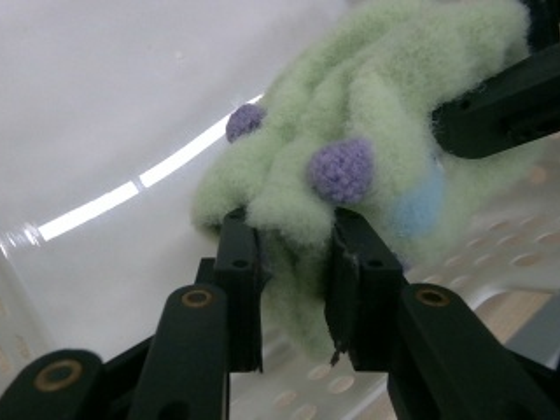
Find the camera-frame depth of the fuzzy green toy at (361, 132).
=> Looks like 0.087 m.
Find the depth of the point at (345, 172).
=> Looks like 0.082 m.
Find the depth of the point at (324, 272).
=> Looks like 0.089 m.
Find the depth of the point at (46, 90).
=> Looks like 0.144 m.
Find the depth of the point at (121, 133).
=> Looks like 0.150 m.
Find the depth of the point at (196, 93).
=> Looks like 0.163 m.
